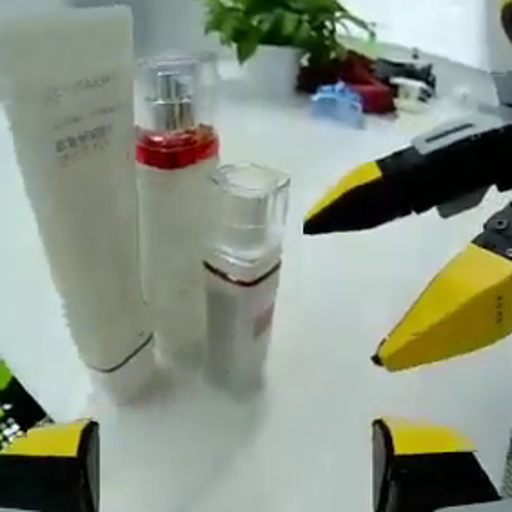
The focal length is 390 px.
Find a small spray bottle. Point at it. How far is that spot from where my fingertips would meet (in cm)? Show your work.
Where the fingertips would meet: pixel (217, 408), depth ≈ 12.4 cm
Small spray bottle: pixel (242, 265), depth ≈ 15.4 cm
Ahead = object depth − fingertip depth = 15.4 − 12.4 = 3.0 cm
Right of the fingertips ≈ 1.0 cm
Down from the fingertips ≈ -4.8 cm
Straight-line distance = √(ahead² + right² + down²) = √(3.0² + 1.0² + (-4.8)²) = 5.7 cm
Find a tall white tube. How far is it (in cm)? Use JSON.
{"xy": [64, 66], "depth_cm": 10.4}
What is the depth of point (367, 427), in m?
0.189
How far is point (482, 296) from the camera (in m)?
0.087
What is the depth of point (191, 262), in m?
0.193
